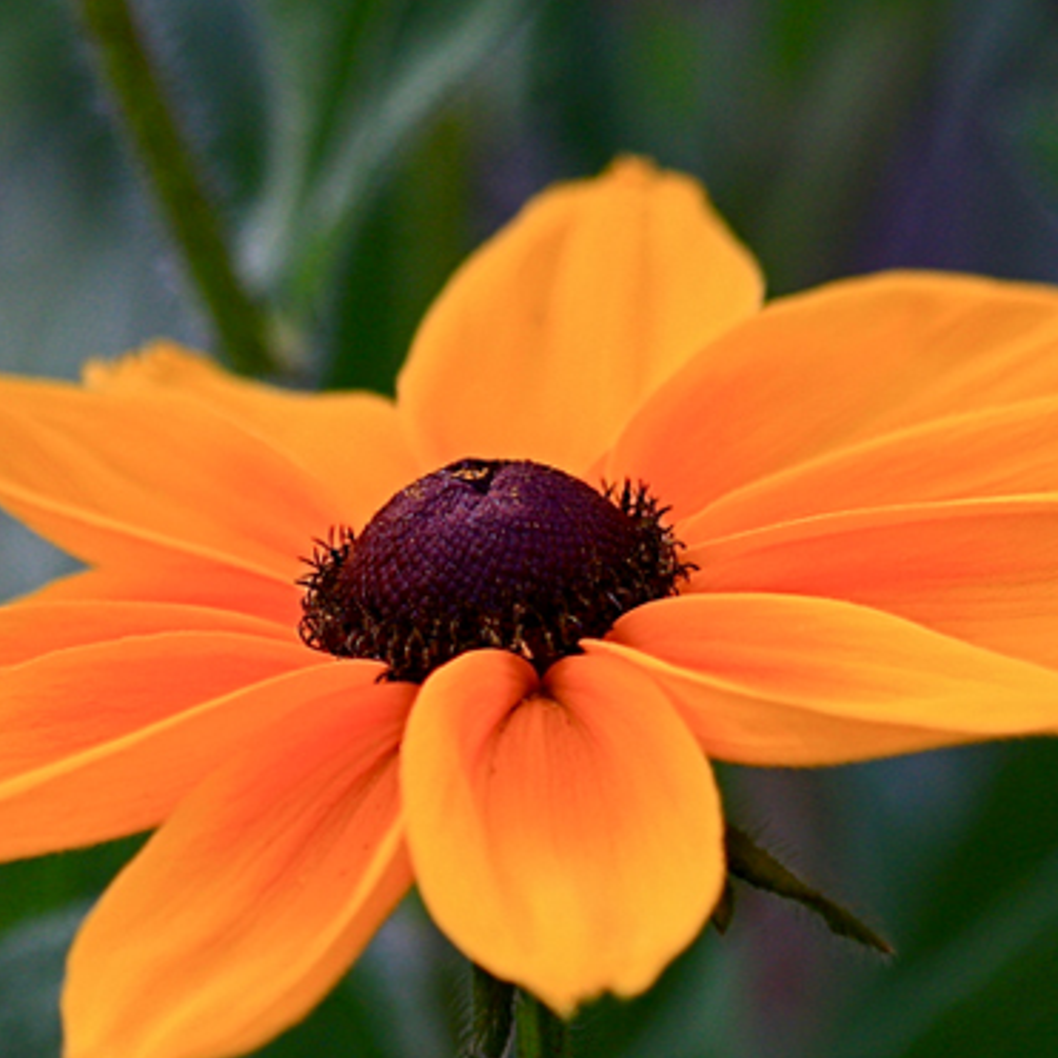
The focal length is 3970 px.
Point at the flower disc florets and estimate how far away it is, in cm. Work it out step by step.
Location: (489, 568)
Endpoints: (303, 603), (674, 537)
Span in pixels = √((674 − 303)² + (603 − 537)²) = 377 px
Physical span ≈ 1.8 cm
Distance from the camera = focal length × physical span ÷ span in pixels = 3970 × 1.8 ÷ 377 = 19.0 cm
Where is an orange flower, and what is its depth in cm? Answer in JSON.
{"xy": [534, 603], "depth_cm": 18.7}
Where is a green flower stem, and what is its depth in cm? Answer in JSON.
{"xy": [121, 38], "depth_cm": 24.1}
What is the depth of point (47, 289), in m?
0.36
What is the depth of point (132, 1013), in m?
0.17
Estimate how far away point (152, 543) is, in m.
0.20
